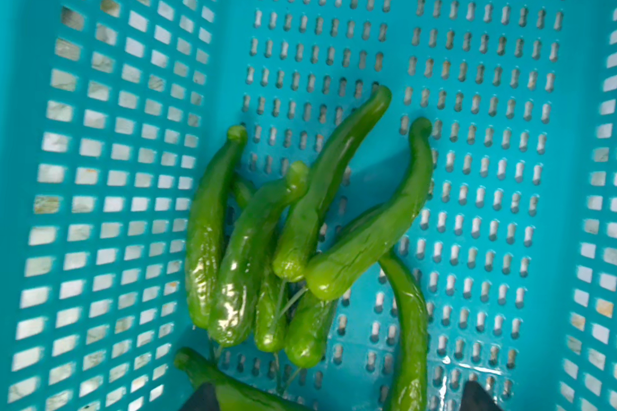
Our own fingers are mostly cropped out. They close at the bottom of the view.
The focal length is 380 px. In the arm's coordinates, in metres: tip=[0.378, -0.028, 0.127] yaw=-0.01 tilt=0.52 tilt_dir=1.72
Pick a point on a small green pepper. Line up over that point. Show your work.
Small green pepper: pixel (335, 269)
Going straight down, the gripper lands at: (345, 300)
Gap right in the image ≈ -0.003 m
Gap up in the image ≈ 0.021 m
Image right, in the arm's axes = (cos(yaw), sin(yaw)) = (cos(-0.01), sin(-0.01)) = (1.000, -0.010)
Image up, in the arm's axes = (-sin(yaw), cos(yaw)) = (0.010, 1.000)
Move = gap right · image right + gap up · image up = -0.003 · (1.000, -0.010) + 0.021 · (0.010, 1.000) = (-0.003, 0.021) m
Goal = tip + move = (0.378, -0.028) + (-0.003, 0.021) = (0.375, -0.007) m
Length of the move = √((-0.003)² + 0.021²) = 0.021 m
Lined up before the move (within 0.02 m)? 0.021 ≥ 0.02, so no
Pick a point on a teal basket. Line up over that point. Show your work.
Teal basket: pixel (599, 9)
Going straight down, the gripper lands at: (345, 300)
Gap right in the image ≈ 0.127 m
Gap up in the image ≈ 0.141 m
Image right, in the arm's axes = (cos(yaw), sin(yaw)) = (cos(-0.01), sin(-0.01)) = (1.000, -0.010)
Image up, in the arm's axes = (-sin(yaw), cos(yaw)) = (0.010, 1.000)
Move = gap right · image right + gap up · image up = 0.127 · (1.000, -0.010) + 0.141 · (0.010, 1.000) = (0.128, 0.140) m
Goal = tip + move = (0.378, -0.028) + (0.128, 0.140) = (0.506, 0.112) m
Length of the move = √(0.128² + 0.140²) = 0.190 m
Lined up before the move (within 0.02 m)? 0.190 ≥ 0.02, so no
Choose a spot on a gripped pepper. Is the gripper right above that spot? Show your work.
Gripped pepper: pixel (245, 264)
Going straight down, the gripper lands at: (345, 300)
Gap right in the image ≈ -0.045 m
Gap up in the image ≈ 0.022 m
Image right, in the arm's axes = (cos(yaw), sin(yaw)) = (cos(-0.01), sin(-0.01)) = (1.000, -0.010)
Image up, in the arm's axes = (-sin(yaw), cos(yaw)) = (0.010, 1.000)
Move = gap right · image right + gap up · image up = -0.045 · (1.000, -0.010) + 0.022 · (0.010, 1.000) = (-0.045, 0.022) m
Goal = tip + move = (0.378, -0.028) + (-0.045, 0.022) = (0.333, -0.006) m
Length of the move = √((-0.045)² + 0.022²) = 0.050 m
Lined up (within 0.02 m)? 0.050 ≥ 0.02, so no
